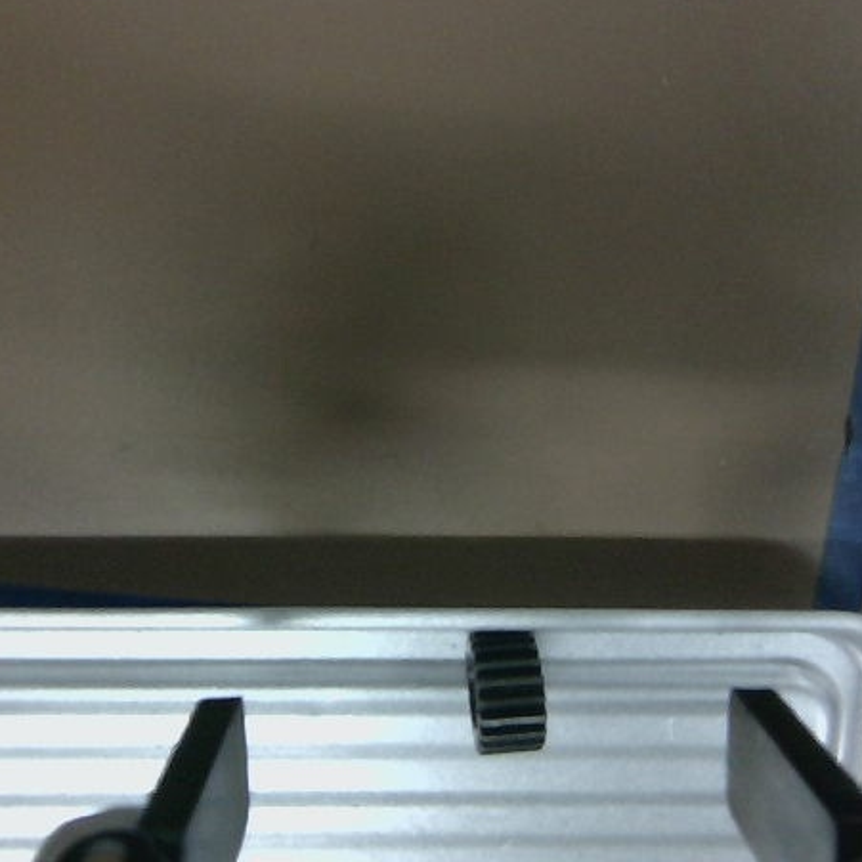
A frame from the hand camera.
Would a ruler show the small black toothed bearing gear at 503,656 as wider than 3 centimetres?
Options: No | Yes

No

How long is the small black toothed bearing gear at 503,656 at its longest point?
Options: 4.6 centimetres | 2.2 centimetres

2.2 centimetres

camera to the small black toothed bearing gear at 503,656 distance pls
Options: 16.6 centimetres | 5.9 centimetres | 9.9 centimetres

16.6 centimetres

